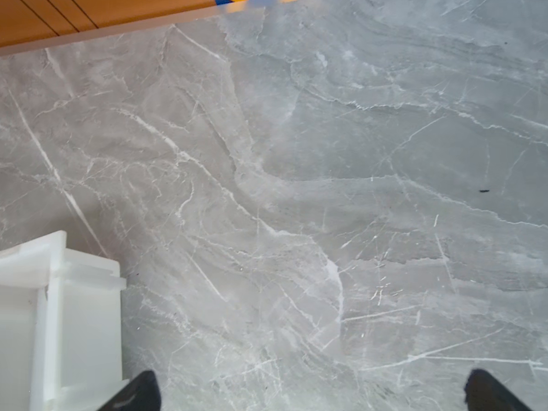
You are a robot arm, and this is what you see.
Give me the depth of the bin at pixel (81, 323). Reply in plain English. It's about 28.6 cm away.
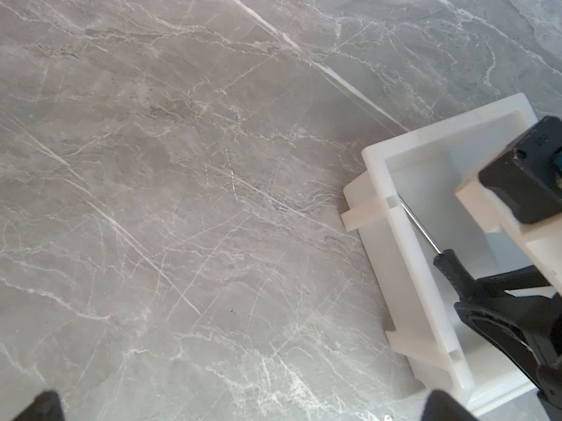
Give me the depth of the table at pixel (72, 135). Reply in plain English. It's about 28.3 cm away.
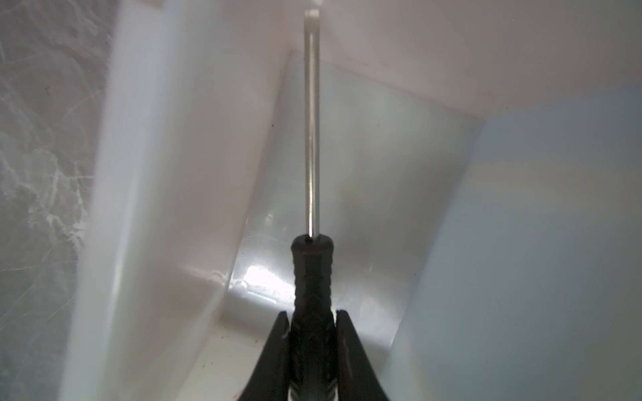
Give me the depth of the point at (381, 249). Reply in plain English. It's about 12.6 cm away.
